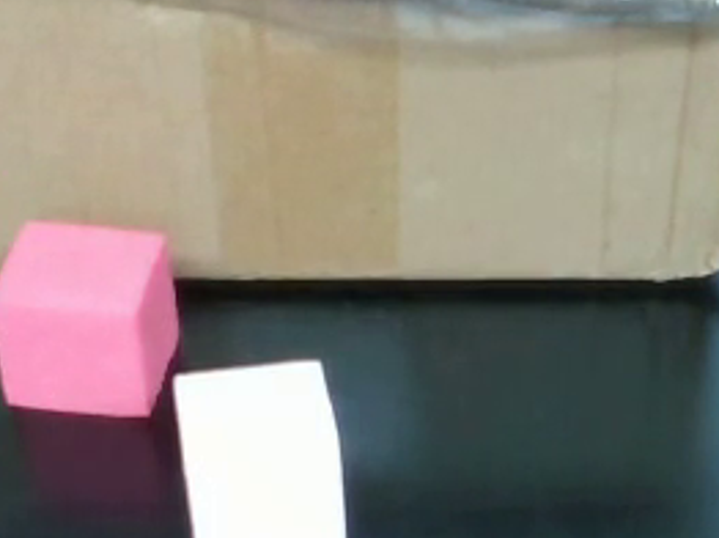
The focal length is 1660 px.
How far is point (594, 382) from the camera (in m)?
0.483
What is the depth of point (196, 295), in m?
0.503
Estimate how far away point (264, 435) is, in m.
0.403
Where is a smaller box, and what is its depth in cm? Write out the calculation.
Position in the image: (80, 303)
Endpoints: (74, 414), (91, 228)
Size in the image = √((91 − 74)² + (414 − 228)²) = 187 px
Real size ≈ 5.2 cm
Distance = focal length × real size / size in the image = 1660 × 5.2 / 187 = 46.2 cm
